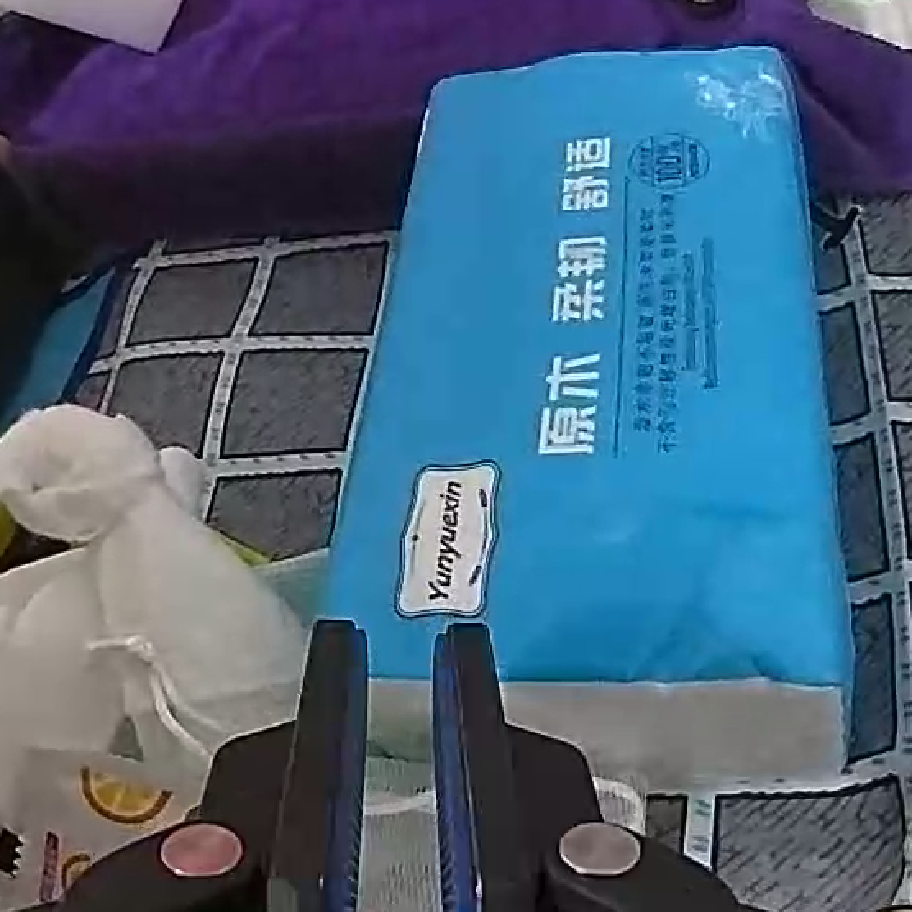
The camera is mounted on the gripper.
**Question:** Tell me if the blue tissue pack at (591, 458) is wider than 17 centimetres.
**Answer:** No

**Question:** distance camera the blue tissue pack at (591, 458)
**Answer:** 164 millimetres

